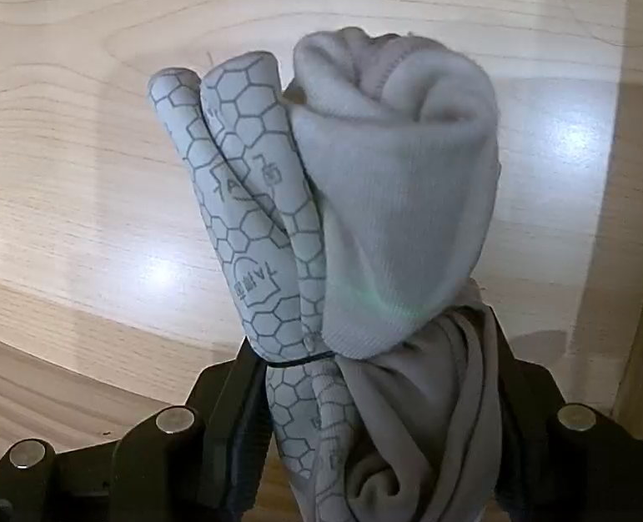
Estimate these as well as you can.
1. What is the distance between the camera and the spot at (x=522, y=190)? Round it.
Around 13 cm.
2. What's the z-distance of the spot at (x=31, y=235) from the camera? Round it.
Around 17 cm.
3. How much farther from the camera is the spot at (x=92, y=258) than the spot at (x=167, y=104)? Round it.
Around 8 cm.
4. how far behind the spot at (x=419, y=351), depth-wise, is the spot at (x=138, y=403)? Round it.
Around 9 cm.
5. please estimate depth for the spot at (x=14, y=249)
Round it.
Around 17 cm.
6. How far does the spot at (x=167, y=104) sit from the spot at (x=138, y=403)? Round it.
Around 13 cm.
